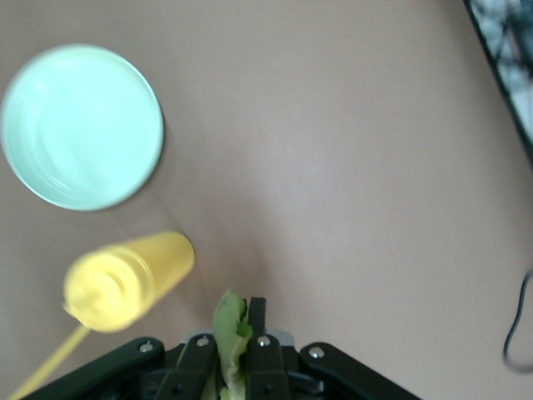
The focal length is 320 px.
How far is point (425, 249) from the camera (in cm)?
41.3
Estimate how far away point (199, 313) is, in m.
0.417
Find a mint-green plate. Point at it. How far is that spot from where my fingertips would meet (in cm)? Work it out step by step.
Where the fingertips would meet: pixel (247, 318), depth ≈ 16.4 cm
Mint-green plate: pixel (82, 118), depth ≈ 40.8 cm
Ahead = object depth - fingertip depth = 40.8 - 16.4 = 24.4 cm
Right of the fingertips ≈ -22.7 cm
Down from the fingertips ≈ -16.5 cm
Distance = sqrt(ahead^2 + right^2 + down^2) = sqrt(24.4^2 + (-22.7)^2 + (-16.5)^2) = 37.2 cm
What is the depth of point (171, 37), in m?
0.412
